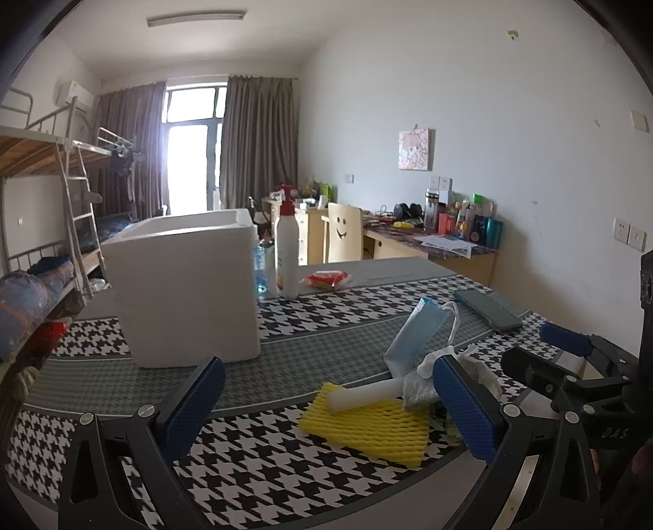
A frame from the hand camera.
Query: Next, the distance between the spot at pixel (x=301, y=228) and the spot at pixel (x=511, y=171). (in centimetres)
Result: around 159.7 cm
Query: In this picture, how far from the camera is the spot at pixel (x=301, y=228)? (in centimetres)
Result: around 203.2 cm
Query: How far away from the viewer does the spot at pixel (x=121, y=355) sit? (in centimetres)
Result: around 24.7 cm
Query: How far is the spot at pixel (x=265, y=373) away from the spot at pixel (x=461, y=185)? (in centimetres)
Result: around 141.9 cm
Query: Which of the spot at pixel (x=265, y=373) and the spot at pixel (x=295, y=84) is the camera farther from?
Result: the spot at pixel (x=295, y=84)
Query: Let me know the depth of the spot at pixel (x=511, y=171). (in centimetres)
Result: around 90.1 cm
